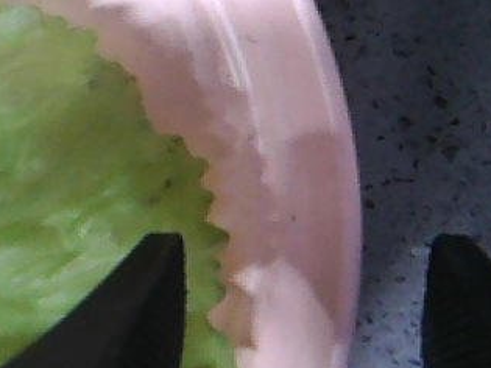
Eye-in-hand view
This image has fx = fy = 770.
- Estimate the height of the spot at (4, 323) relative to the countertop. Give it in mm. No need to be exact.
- Approximately 17 millimeters.
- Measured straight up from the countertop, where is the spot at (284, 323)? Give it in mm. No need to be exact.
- Approximately 18 millimeters.
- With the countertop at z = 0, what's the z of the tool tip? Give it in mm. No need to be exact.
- Approximately 26 millimeters.
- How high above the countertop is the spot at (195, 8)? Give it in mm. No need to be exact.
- Approximately 17 millimeters.
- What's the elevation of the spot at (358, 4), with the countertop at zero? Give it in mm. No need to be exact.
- Approximately 0 millimeters.
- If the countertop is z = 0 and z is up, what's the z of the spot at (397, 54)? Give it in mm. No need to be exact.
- Approximately 0 millimeters.
